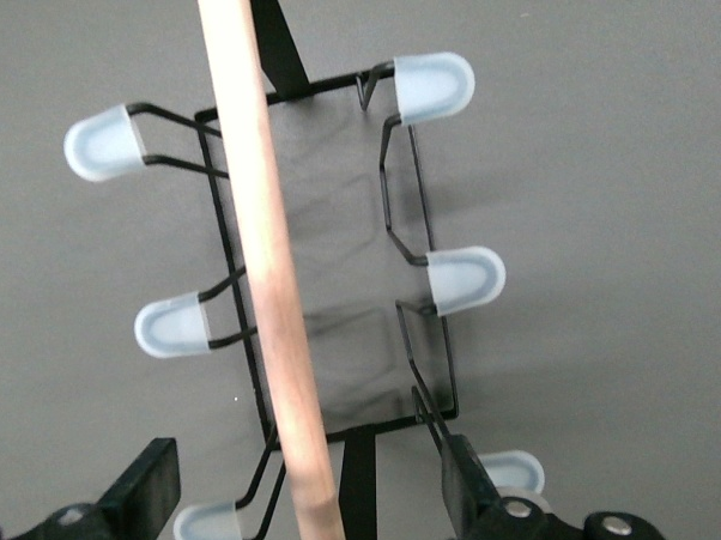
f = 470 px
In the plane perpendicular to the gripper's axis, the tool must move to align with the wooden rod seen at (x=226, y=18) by 1.9 centimeters to the left and 13.6 centimeters up.
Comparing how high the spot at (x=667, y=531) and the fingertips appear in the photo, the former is lower.
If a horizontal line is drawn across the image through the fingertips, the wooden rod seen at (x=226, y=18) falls above it.
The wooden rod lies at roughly 11.8 centimeters from the camera.
